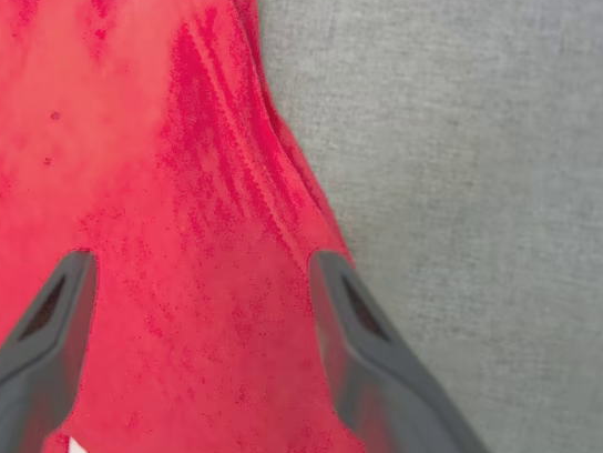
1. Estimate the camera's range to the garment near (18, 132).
Approximately 0.190 m.
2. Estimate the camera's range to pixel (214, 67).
Approximately 0.187 m.
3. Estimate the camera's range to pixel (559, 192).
Approximately 0.200 m.
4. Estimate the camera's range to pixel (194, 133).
Approximately 0.186 m.
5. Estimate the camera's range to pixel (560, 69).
Approximately 0.201 m.
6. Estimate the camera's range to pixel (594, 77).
Approximately 0.201 m.
